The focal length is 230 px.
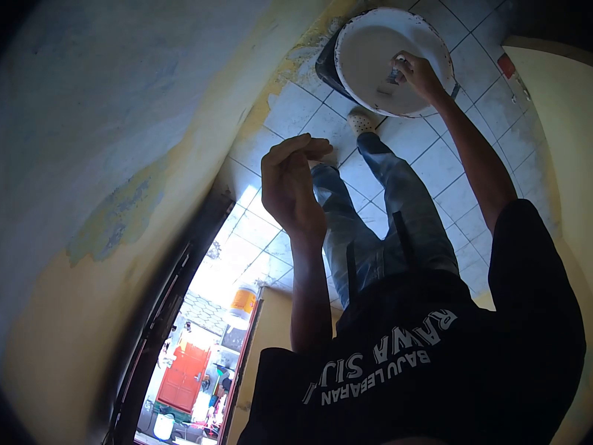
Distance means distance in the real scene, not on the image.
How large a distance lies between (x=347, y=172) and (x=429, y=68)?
993 mm

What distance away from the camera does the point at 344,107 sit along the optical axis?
1.073 m

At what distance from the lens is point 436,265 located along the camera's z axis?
0.410 metres

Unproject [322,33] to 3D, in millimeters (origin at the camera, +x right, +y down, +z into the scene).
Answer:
(115, -957, 849)

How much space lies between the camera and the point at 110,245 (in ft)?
1.361

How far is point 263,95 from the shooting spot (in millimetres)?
1100

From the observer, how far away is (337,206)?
3.097ft

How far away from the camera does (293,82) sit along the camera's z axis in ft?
3.384

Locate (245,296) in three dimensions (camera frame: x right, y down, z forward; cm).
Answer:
(-56.4, 81.7, 237.8)

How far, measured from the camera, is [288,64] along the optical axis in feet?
3.177

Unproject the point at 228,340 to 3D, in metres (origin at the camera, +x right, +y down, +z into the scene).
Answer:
(-0.899, 1.512, 2.554)

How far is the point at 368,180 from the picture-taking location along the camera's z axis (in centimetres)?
131.1

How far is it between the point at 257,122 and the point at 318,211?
1.137 meters

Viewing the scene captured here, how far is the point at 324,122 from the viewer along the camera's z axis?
1156 mm

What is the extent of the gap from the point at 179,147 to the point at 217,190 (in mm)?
985

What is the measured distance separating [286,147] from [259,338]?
194.3 centimetres

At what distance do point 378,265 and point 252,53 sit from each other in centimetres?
73.2
